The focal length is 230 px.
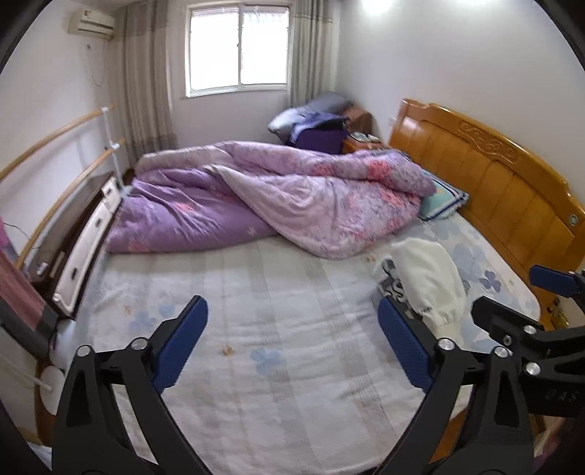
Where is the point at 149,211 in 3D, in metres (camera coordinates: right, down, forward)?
(-0.645, -0.102, 0.851)

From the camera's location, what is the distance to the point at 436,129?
1.24 meters

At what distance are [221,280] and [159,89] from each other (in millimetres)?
2784

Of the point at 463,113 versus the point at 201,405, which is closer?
the point at 201,405

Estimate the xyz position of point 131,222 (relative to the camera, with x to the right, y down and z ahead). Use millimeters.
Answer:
(-712, -51, 800)

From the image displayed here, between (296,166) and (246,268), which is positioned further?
(296,166)

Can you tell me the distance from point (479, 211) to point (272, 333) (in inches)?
51.40

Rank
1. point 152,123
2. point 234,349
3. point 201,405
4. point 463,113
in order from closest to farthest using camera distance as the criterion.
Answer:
point 201,405 < point 234,349 < point 463,113 < point 152,123

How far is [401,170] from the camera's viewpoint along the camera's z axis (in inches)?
36.26

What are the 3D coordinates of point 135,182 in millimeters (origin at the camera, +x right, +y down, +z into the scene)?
(-901, -295, 1018)

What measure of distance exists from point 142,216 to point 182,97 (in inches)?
94.00

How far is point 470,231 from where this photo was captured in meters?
1.00

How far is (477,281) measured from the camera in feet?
2.45

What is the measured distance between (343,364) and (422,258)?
1.225 feet

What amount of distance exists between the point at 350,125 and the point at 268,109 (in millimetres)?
1247

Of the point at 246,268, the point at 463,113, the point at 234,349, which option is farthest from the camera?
the point at 463,113

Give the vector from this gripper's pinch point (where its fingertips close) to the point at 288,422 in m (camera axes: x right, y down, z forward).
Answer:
(-0.012, 0.433, 0.275)

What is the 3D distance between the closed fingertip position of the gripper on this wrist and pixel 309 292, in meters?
0.62

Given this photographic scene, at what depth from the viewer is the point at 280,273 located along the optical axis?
783mm

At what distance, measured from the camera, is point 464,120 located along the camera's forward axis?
985 millimetres

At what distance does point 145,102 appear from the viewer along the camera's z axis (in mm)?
2063

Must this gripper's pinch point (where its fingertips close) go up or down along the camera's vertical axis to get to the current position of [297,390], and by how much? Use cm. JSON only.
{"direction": "down", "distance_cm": 37.3}

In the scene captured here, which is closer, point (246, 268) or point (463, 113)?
point (246, 268)

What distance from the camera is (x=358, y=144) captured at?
6.406ft

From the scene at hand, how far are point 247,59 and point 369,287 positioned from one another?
312.9 cm

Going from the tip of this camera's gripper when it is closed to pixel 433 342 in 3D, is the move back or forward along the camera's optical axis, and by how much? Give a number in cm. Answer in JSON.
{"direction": "back", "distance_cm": 6.4}

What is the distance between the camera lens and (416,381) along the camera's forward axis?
2.42 inches
